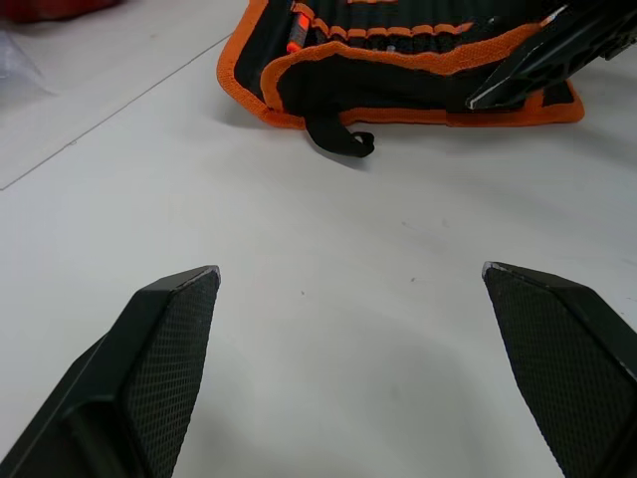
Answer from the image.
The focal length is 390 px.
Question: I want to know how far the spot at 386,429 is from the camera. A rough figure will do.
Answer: Around 12 cm.

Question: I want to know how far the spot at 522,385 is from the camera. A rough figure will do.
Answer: Around 8 cm.

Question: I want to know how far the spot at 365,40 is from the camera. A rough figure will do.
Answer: Around 25 cm.

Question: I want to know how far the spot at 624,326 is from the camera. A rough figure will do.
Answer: Around 6 cm.

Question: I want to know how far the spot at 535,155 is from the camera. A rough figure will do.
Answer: Around 19 cm.

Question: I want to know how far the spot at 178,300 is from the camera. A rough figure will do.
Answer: Around 7 cm.

